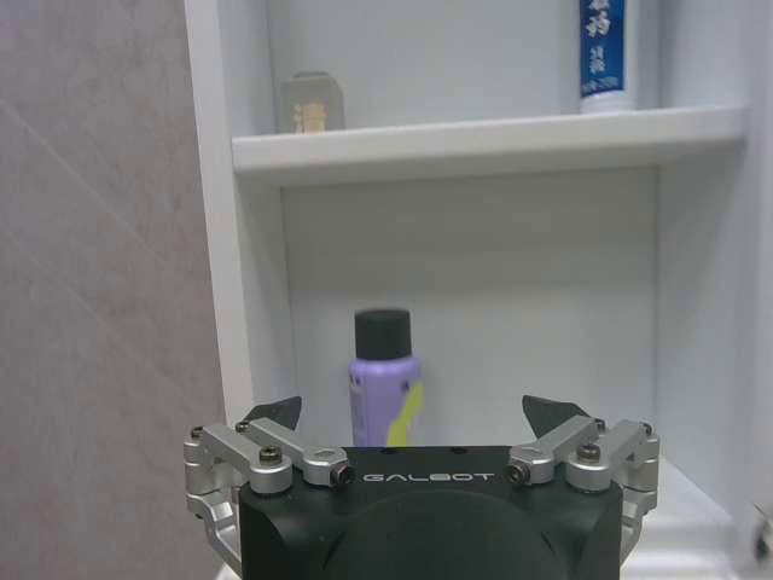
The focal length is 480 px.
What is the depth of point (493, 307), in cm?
34.9
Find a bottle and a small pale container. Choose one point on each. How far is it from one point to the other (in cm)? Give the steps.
Bottle: at (384, 378), depth ≈ 27.2 cm
Small pale container: at (312, 102), depth ≈ 27.5 cm
Offset across the image ≈ 16.5 cm
Depth offset = 27.5 - 27.2 = 0.3 cm
Distance = √(offset across the image² + depth offset²) = √(16.5² + 0.3²) = 16.5 cm
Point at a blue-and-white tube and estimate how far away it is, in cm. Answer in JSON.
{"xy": [603, 54], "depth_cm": 28.7}
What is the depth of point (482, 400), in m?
0.36
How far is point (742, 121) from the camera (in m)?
0.23
